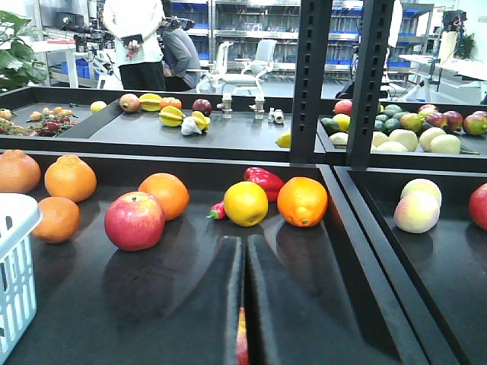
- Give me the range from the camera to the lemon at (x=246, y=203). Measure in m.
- roughly 0.676 m
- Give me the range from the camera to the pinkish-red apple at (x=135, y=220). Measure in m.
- roughly 0.587 m
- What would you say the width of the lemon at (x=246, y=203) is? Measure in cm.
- roughly 8.2 cm
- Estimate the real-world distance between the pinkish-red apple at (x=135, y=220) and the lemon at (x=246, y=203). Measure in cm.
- roughly 19.7 cm
